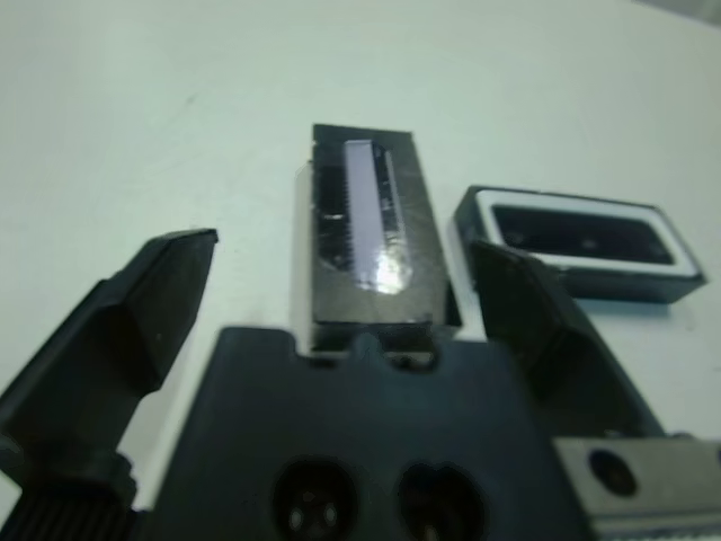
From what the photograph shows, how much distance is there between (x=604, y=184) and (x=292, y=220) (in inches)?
8.47

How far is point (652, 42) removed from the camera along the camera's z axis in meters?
0.38

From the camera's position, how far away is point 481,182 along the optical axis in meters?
0.21

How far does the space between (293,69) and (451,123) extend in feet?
0.41

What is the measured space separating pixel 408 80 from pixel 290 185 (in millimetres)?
150

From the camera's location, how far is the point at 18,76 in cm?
21.5

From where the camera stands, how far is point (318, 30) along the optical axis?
0.942 feet

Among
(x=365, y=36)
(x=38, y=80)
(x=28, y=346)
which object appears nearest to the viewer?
(x=28, y=346)

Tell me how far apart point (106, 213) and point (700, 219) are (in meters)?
0.37

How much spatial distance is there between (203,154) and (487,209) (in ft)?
0.53

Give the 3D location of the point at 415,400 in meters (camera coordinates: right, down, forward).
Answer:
(0.010, 0.019, 0.049)

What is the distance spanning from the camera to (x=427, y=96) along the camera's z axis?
0.838 ft

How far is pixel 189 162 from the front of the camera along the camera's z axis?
0.627ft

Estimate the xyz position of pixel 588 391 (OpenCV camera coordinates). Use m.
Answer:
(0.049, 0.024, 0.066)

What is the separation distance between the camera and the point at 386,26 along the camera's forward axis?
306 millimetres

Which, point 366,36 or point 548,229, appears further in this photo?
point 366,36

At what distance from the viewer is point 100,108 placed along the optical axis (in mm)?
207

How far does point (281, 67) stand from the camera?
252 mm

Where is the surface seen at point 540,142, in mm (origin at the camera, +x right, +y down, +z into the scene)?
(143, -95, 242)

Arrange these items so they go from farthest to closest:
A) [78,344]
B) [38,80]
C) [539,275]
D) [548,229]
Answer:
[38,80] > [548,229] > [539,275] > [78,344]

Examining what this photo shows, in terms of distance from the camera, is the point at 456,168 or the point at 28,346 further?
the point at 456,168

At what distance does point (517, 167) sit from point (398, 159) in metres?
0.11

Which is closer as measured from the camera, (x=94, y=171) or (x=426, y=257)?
(x=426, y=257)
